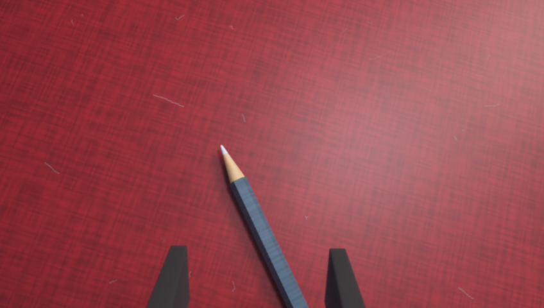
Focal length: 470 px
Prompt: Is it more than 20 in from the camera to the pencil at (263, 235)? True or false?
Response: false

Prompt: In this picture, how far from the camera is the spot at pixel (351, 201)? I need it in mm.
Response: 220

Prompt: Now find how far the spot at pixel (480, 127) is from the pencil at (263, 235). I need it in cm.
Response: 12

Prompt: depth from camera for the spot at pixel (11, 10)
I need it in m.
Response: 0.23

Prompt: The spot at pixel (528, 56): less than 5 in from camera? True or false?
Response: false

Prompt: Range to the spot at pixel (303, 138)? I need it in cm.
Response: 23

